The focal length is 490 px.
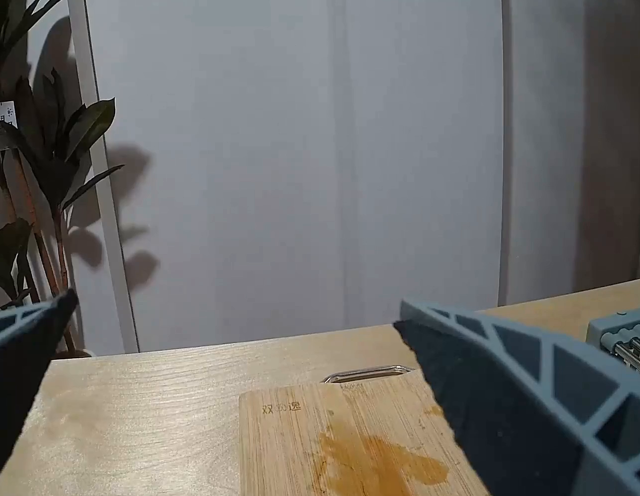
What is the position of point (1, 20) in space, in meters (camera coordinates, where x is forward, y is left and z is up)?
(0.998, 0.778, 0.548)

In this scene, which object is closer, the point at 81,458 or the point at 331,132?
the point at 81,458

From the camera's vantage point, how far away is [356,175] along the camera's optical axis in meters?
1.531

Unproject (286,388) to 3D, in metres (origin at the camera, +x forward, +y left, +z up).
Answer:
(0.480, 0.031, -0.136)

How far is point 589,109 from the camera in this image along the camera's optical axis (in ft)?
6.073

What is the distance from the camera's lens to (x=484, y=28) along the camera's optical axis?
1452 mm

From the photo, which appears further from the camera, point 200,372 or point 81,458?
point 200,372

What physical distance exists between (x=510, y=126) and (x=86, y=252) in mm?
1549

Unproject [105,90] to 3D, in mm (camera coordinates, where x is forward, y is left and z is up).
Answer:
(1445, 692, 501)

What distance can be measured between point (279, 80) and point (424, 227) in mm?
683

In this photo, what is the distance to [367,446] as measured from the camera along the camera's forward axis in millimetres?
411

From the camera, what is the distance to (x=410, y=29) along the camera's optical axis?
4.604ft

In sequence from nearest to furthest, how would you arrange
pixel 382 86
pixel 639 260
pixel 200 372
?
pixel 200 372 < pixel 382 86 < pixel 639 260

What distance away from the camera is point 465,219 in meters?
1.664

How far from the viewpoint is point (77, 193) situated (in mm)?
1298

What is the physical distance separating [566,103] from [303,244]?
1.129 m

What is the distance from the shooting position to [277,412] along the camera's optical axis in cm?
45.2

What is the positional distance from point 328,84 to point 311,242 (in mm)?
567

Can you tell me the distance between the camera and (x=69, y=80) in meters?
1.231

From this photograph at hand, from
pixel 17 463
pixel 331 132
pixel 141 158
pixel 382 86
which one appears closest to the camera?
pixel 17 463

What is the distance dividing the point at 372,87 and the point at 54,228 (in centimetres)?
104.8

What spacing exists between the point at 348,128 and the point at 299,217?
39.3 cm

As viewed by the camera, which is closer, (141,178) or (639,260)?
(141,178)
